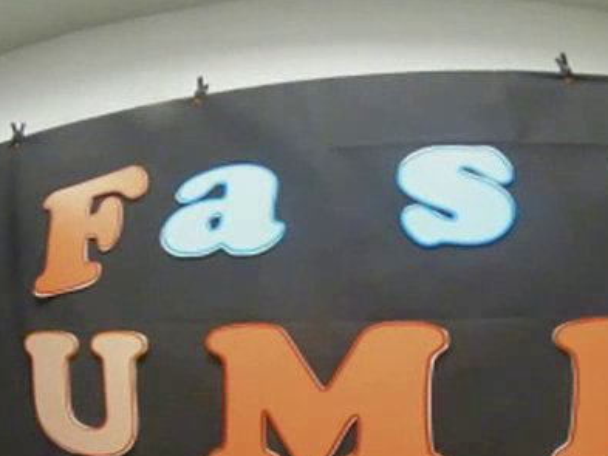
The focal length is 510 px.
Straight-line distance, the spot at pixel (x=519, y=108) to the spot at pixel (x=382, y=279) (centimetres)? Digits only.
43

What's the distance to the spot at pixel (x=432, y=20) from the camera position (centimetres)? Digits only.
167

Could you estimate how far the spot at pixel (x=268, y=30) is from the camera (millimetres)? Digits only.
1745

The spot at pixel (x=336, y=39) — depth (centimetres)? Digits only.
167

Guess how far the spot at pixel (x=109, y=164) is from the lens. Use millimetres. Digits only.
983

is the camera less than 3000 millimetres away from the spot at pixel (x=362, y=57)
Yes.

